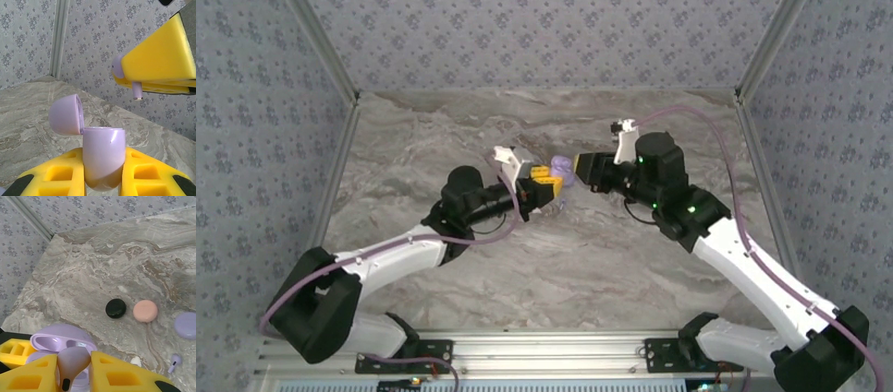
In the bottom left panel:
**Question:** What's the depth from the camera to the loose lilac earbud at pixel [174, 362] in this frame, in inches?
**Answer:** I'd say 12.3 inches.

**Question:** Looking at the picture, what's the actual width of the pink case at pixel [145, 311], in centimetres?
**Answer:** Maybe 4.8 centimetres.

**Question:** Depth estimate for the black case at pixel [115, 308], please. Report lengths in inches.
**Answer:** 16.7 inches or so.

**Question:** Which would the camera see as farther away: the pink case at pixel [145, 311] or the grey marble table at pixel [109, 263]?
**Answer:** The grey marble table lies farther out.

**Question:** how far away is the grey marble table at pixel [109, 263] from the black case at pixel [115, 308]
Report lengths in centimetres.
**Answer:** It comes to 16.6 centimetres.

